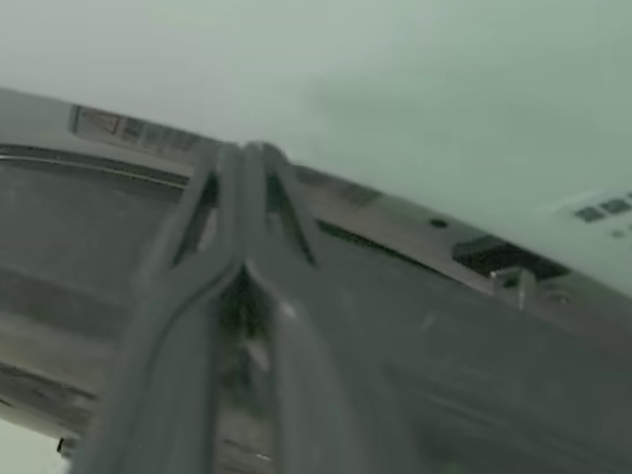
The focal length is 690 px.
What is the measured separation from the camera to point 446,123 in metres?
0.114

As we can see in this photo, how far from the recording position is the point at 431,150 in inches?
4.76

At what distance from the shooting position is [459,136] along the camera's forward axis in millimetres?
116

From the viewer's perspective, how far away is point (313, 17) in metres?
0.096
